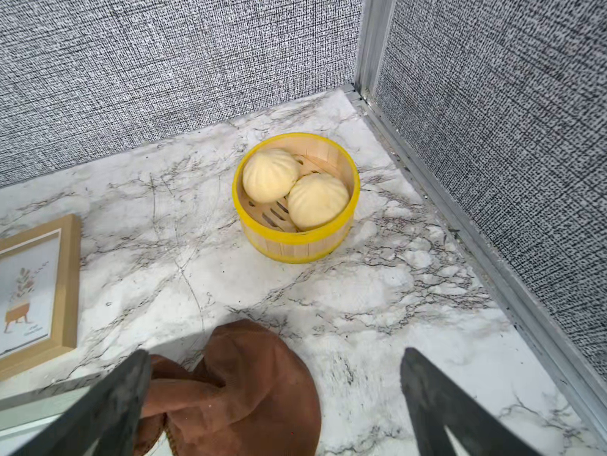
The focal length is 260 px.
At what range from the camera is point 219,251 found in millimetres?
347

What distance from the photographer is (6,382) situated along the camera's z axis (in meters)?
0.264

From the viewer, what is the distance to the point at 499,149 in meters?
0.330

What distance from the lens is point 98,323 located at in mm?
298

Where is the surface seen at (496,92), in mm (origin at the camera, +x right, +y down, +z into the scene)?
(217, -144, 315)

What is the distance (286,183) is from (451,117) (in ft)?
0.814

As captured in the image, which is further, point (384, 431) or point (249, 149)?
point (249, 149)

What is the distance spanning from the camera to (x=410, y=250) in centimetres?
35.0

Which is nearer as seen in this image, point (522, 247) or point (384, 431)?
point (384, 431)

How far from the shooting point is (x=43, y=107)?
0.367 metres

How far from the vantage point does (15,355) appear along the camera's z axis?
0.261m

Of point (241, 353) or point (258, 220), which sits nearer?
point (241, 353)

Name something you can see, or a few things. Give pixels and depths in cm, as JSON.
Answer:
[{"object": "yellow steamer basket", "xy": [294, 245], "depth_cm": 29.4}, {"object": "reddish-brown cloth", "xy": [250, 387], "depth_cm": 22.8}]

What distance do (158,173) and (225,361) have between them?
1.095 feet

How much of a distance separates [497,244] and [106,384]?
43.3 centimetres

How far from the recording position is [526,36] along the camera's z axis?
27.1cm

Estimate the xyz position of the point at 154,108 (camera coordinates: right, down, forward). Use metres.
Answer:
(-0.273, -0.203, 0.433)

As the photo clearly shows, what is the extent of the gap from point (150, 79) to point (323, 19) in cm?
31.2
